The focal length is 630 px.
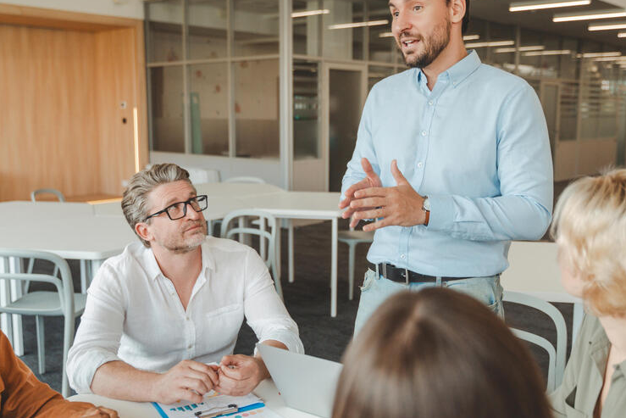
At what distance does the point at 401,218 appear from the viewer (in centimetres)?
146

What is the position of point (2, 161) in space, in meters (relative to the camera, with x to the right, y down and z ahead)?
(-4.33, -0.67, 9.04)

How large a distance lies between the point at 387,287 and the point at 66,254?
2125mm

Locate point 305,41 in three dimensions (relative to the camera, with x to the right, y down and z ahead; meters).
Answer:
(-0.09, -2.08, 7.82)

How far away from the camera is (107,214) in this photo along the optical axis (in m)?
4.54

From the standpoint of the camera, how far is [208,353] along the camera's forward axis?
6.46 feet

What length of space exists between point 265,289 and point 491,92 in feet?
2.99

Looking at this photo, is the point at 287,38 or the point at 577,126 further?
the point at 577,126

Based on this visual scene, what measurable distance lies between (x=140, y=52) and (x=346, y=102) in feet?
10.6

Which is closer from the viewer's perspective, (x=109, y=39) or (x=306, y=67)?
(x=306, y=67)

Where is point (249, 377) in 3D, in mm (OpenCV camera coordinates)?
(-153, 410, 1544)

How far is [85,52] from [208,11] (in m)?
2.35

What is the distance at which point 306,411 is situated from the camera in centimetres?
147

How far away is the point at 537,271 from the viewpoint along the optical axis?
2772mm

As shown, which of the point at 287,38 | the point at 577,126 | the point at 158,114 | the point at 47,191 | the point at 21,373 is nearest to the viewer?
the point at 21,373

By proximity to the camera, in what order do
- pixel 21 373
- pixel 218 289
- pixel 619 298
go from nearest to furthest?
pixel 619 298, pixel 21 373, pixel 218 289

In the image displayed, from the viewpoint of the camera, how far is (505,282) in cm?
260

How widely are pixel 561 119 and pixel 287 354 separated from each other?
41.3 ft

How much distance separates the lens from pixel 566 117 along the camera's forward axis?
12817 mm

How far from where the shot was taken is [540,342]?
77.8 inches

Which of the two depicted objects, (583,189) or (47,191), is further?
(47,191)

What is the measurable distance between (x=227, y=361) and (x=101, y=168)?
914cm

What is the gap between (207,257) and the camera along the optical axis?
1.98 metres
